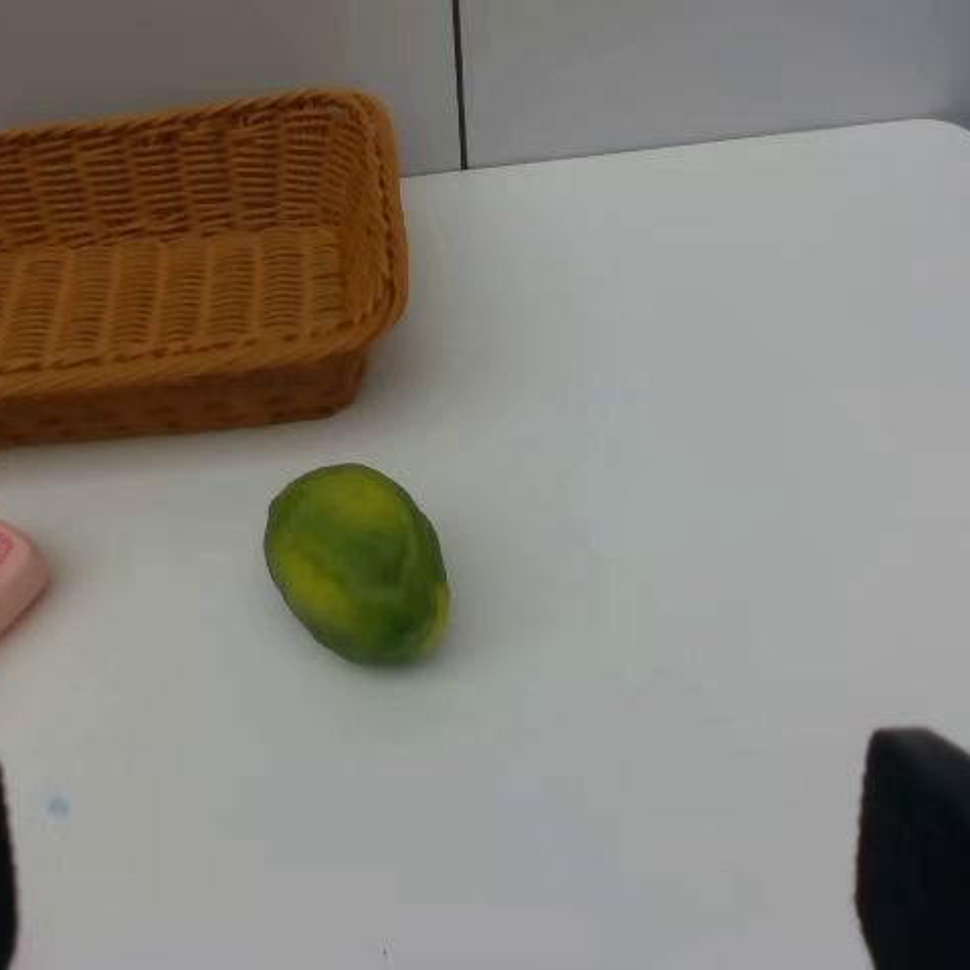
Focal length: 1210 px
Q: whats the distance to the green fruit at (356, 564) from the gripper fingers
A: Approx. 30.4 cm.
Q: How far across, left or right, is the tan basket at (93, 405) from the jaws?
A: Left: 12.9 cm.
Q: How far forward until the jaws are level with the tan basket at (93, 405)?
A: Approx. 39.7 cm.
